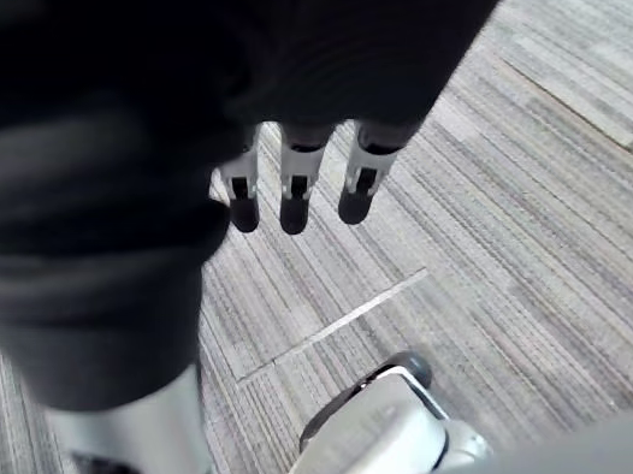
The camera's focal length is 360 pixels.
Seen from the camera, of the spot at pixel (329, 203) and the spot at pixel (67, 444) the further one is the spot at pixel (329, 203).
In this image, the depth of the spot at pixel (394, 272) is roughly 509 mm.
The distance from the spot at pixel (423, 236) to the spot at pixel (394, 272) is 67 mm.
The camera depth at the spot at pixel (423, 236) is 524 mm.
Of the spot at pixel (366, 108) and the spot at pixel (453, 142), the one in front from the camera's view is the spot at pixel (366, 108).
